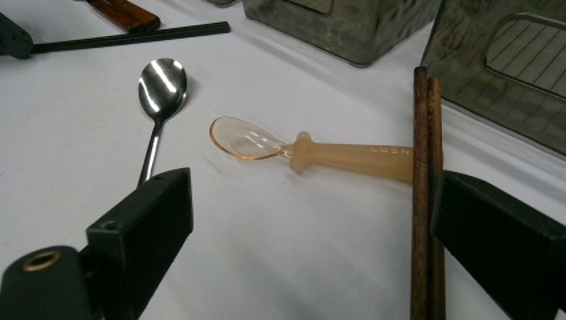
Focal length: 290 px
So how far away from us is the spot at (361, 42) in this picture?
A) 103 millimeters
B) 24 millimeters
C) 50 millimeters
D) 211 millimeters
D)
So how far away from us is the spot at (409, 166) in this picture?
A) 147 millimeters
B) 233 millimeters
A)
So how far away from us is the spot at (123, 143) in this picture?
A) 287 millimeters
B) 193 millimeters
B)
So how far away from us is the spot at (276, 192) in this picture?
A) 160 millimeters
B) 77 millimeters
A)
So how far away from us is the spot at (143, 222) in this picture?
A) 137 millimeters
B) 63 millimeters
B)
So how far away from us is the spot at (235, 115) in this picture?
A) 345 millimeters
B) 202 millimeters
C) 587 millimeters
B)
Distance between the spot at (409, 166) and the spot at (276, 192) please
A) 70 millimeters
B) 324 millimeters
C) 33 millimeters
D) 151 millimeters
A)
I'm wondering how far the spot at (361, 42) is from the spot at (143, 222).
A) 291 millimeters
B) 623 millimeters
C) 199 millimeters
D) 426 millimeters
C)
